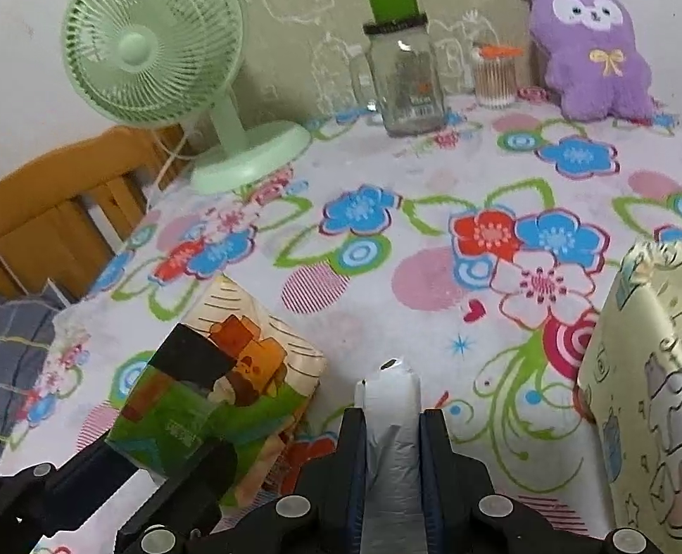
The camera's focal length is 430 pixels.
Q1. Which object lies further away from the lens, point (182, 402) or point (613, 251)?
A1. point (613, 251)

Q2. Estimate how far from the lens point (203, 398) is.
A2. approx. 13.1 cm

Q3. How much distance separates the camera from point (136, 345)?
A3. approx. 33.6 cm

